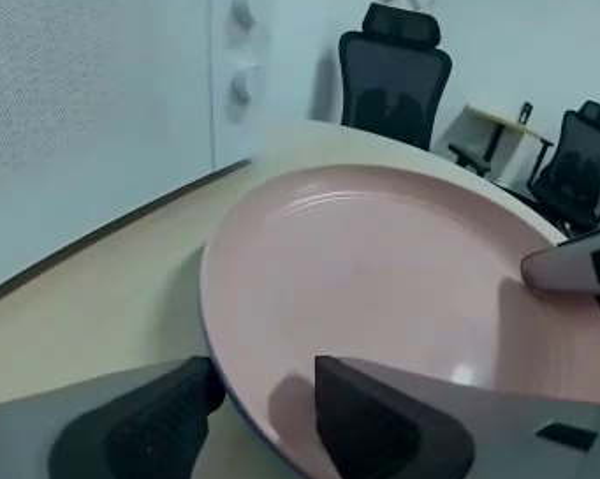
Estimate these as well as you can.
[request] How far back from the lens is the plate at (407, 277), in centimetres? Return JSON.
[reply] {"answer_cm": 16.7}
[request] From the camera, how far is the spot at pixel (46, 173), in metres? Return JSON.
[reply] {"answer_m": 0.124}
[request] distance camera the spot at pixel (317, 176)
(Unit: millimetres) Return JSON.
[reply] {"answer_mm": 184}
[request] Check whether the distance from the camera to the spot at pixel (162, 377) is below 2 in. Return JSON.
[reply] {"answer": false}
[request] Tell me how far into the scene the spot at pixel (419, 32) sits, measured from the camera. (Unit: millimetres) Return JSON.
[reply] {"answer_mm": 946}
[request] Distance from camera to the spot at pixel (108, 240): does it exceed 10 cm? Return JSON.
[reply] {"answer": true}
